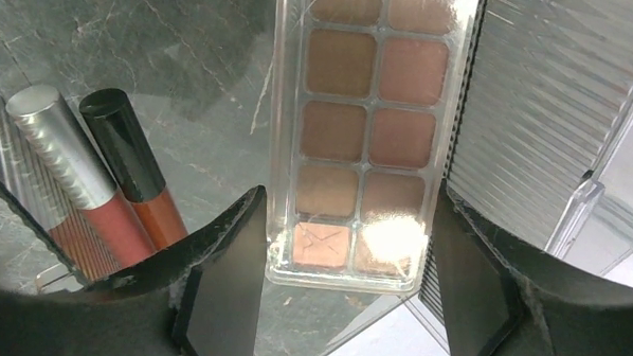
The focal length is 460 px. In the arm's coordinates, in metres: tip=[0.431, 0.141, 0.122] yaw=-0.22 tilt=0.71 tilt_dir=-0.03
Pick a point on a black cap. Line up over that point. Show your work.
Black cap: at (105, 107)
Going straight down, the gripper lands at: (351, 195)
Error right in the picture ~ -0.051 m
Error up in the picture ~ 0.032 m
Picture right, in the arm's axes = (cos(yaw), sin(yaw)) = (cos(-0.22), sin(-0.22)) = (0.976, -0.218)
Picture up, in the arm's axes = (-sin(yaw), cos(yaw)) = (0.218, 0.976)
Move = error right * picture right + error up * picture up = -0.051 * (0.976, -0.218) + 0.032 * (0.218, 0.976) = (-0.043, 0.042) m
Target = tip + move = (0.431, 0.141) + (-0.043, 0.042) = (0.388, 0.183) m
Length of the move = sqrt((-0.043)**2 + 0.042**2) = 0.060 m
Lined up before the move (within 0.02 m)? 0.060 >= 0.02, so no
